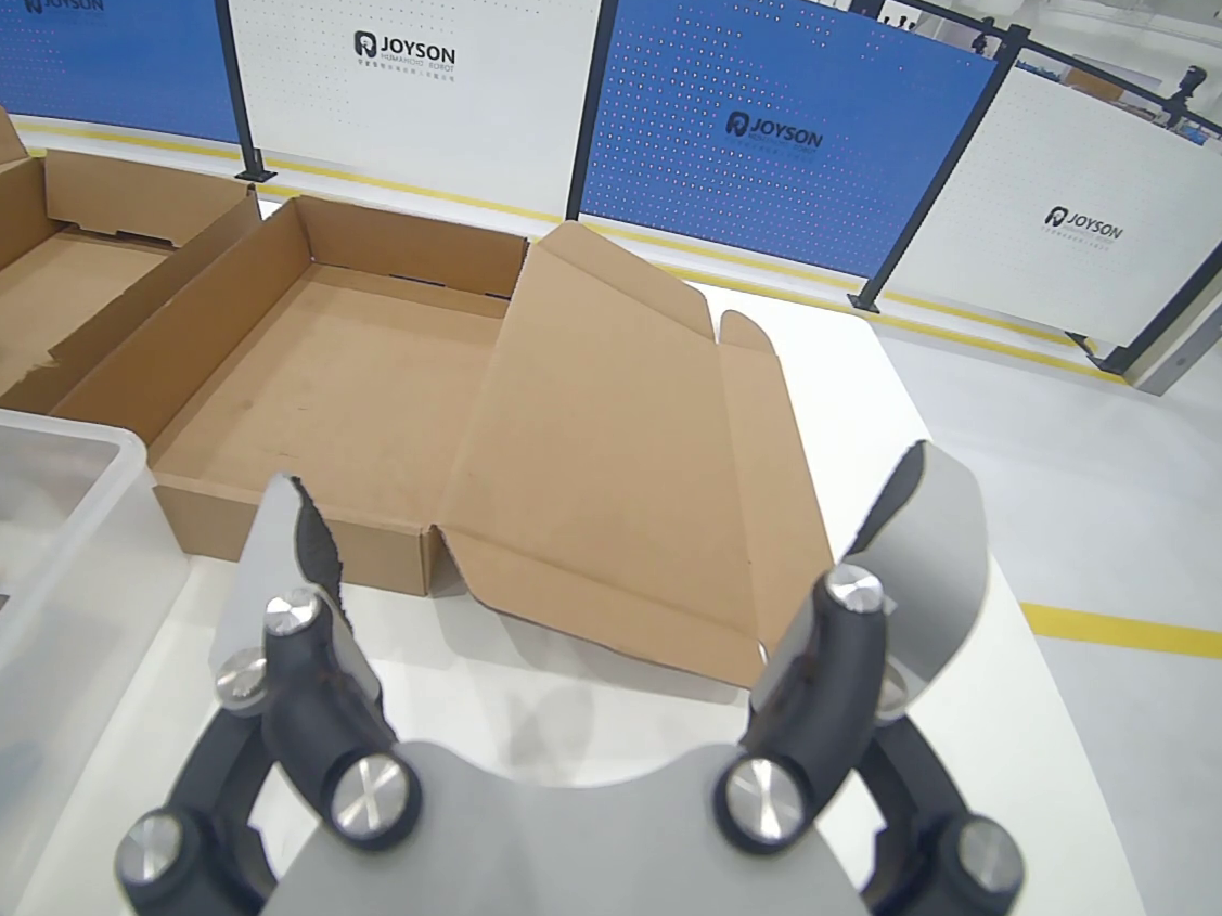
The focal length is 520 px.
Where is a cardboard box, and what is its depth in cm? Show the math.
Pixel: (604, 461)
Endpoints: (138, 328), (813, 491)
Apparent span = √((813 − 138)² + (491 − 328)²) = 694 px
Actual span ≈ 48.1 cm
Depth = focal length × actual span ÷ apparent span = 520 × 48.1 ÷ 694 = 36.0 cm
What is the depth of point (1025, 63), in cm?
177.4
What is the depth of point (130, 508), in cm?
21.5
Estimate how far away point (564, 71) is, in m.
1.95
